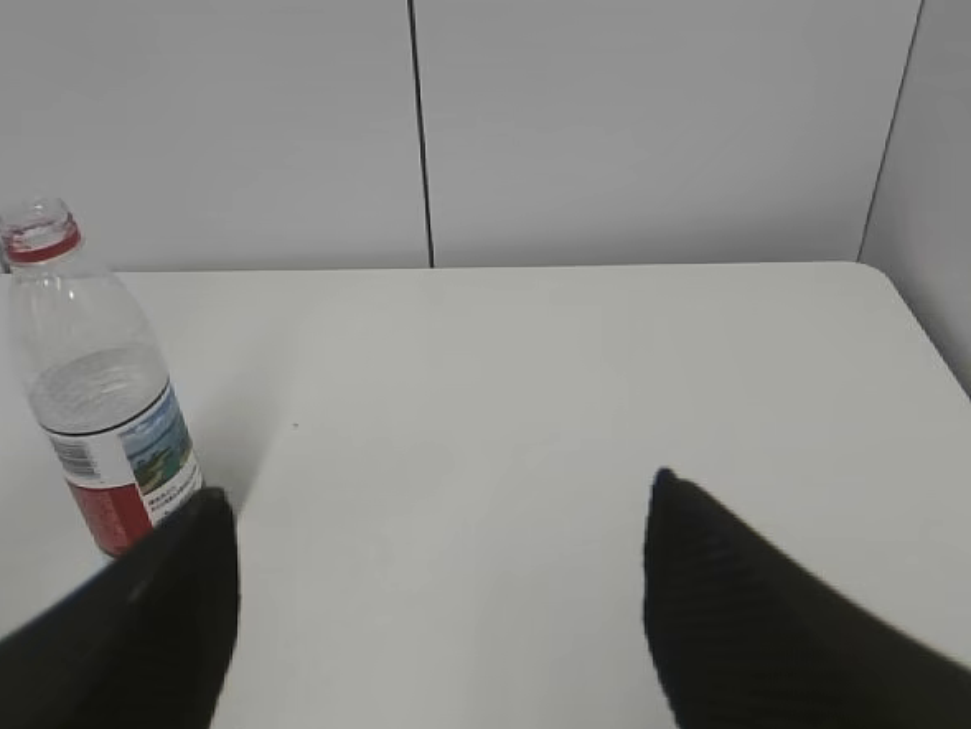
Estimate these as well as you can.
**Question:** How far across, left or right, is the bottle from the jaws?
**Answer:** left by 157 millimeters

**Question:** From the camera, how far is the bottle?
**Answer:** approx. 379 millimeters

